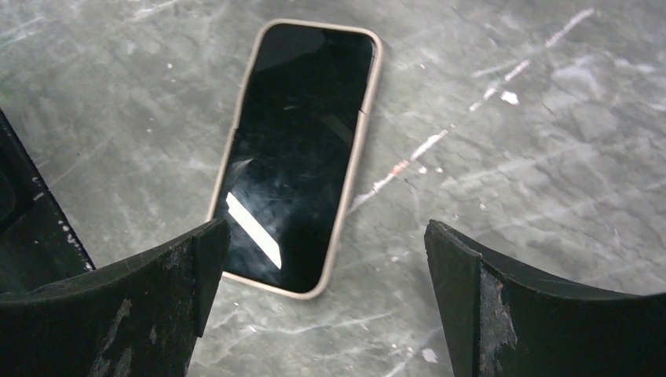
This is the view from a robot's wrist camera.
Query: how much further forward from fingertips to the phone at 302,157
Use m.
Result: Roughly 0.050m.
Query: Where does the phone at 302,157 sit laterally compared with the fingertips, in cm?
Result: 1.4cm left.
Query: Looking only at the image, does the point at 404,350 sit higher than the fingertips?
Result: No.
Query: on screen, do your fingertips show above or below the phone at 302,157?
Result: Below.
